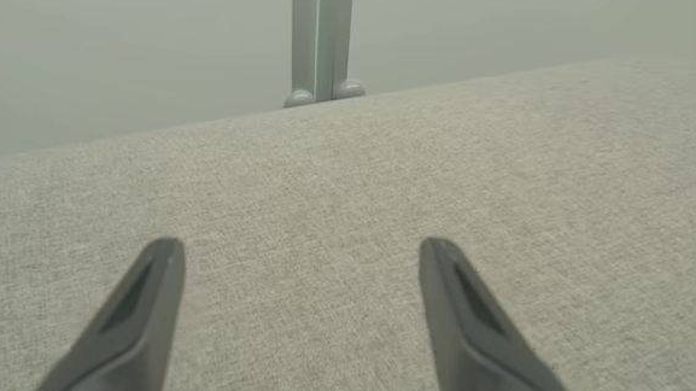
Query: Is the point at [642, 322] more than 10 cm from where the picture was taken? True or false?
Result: True.
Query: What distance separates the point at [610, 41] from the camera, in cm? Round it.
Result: 94 cm.
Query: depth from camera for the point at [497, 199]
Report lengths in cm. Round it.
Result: 27 cm.
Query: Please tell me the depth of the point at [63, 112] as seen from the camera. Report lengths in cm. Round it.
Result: 59 cm.
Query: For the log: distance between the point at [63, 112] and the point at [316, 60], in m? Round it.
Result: 0.30 m.
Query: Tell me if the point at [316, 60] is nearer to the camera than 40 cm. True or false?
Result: False.
